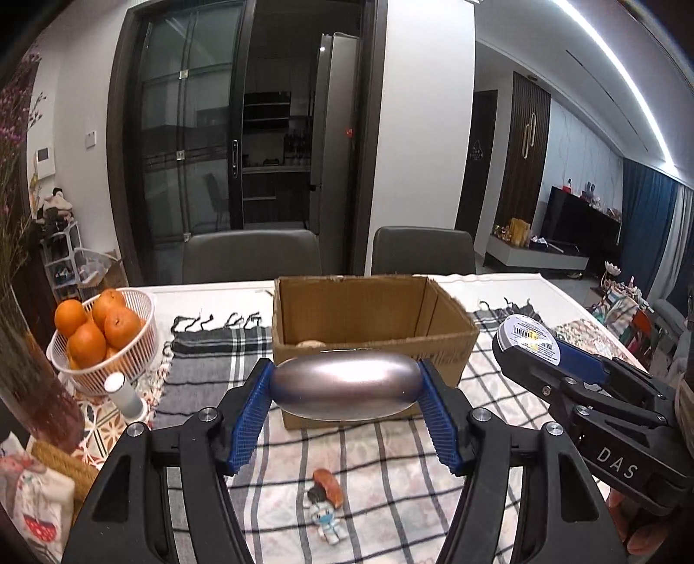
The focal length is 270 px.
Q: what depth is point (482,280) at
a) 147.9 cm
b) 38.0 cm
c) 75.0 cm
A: c) 75.0 cm
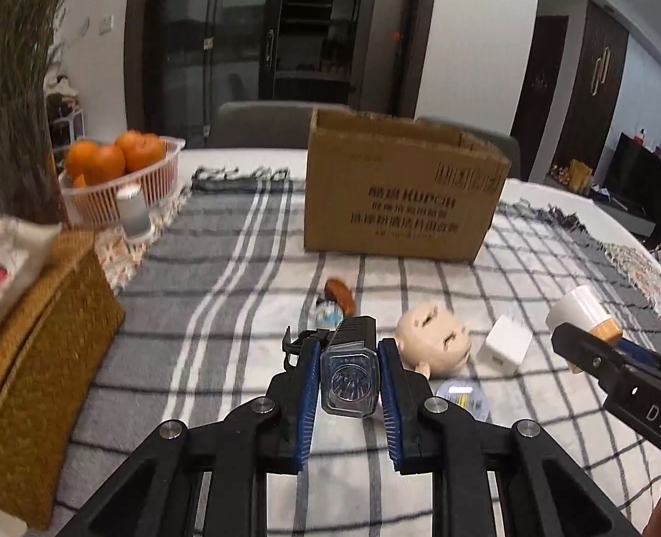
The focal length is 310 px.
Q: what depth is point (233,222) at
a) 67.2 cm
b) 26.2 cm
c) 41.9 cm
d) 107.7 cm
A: c) 41.9 cm
